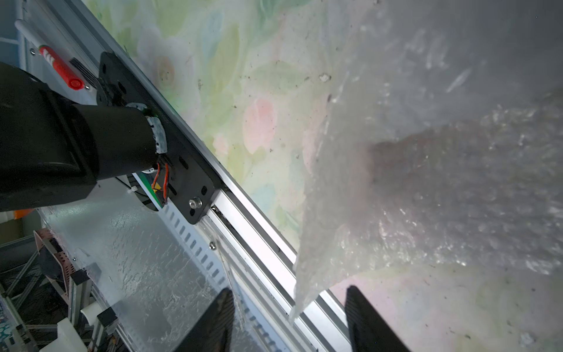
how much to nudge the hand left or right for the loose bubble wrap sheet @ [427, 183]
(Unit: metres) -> Right by 0.088 m.
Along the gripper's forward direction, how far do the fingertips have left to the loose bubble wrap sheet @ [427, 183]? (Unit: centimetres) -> 4.6 cm.
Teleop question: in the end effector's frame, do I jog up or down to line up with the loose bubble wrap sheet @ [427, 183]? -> Up.
